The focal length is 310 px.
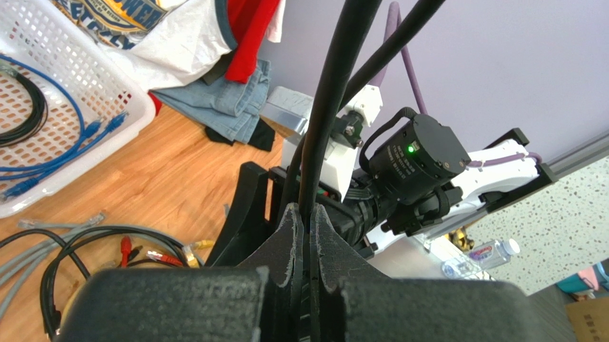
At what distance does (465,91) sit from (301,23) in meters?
0.37

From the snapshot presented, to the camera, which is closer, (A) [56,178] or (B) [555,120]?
(A) [56,178]

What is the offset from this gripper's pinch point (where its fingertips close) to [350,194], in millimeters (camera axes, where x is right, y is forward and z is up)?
(35, 101, 2)

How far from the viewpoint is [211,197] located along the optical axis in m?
0.56

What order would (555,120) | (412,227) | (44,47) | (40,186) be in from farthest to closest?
(555,120) > (44,47) > (40,186) > (412,227)

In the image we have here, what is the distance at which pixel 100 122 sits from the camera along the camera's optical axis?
0.50 meters

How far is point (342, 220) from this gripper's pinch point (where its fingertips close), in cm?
4.3

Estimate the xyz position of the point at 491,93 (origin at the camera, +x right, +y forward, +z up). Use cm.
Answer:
(36.2, 60.8, 16.0)

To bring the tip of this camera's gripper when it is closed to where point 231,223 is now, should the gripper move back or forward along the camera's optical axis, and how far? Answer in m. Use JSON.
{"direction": "forward", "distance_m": 0.074}

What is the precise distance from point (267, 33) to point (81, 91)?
0.33 metres

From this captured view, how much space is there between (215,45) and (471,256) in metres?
0.74

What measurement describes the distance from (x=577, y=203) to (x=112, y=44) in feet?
8.14

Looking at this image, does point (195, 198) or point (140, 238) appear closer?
point (140, 238)

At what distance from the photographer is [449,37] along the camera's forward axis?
1.881 ft

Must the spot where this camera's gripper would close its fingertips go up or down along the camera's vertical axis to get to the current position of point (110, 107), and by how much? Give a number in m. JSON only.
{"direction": "up", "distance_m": 0.128}

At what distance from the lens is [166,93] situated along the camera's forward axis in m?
0.61

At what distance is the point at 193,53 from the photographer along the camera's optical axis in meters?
0.56

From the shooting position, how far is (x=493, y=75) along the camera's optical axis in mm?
587

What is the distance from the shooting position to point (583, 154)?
1.909 feet

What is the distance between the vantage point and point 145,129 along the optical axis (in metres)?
0.57

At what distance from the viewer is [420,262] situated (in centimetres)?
77.7

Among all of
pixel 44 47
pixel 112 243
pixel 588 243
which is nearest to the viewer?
pixel 112 243

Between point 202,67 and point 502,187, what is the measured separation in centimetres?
53.9

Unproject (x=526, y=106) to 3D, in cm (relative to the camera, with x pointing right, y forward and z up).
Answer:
(42.3, 59.4, 13.2)

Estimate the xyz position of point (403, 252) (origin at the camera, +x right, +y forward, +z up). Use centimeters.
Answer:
(23.4, 76.4, -19.6)

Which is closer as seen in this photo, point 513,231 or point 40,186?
point 40,186

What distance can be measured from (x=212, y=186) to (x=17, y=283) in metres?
0.29
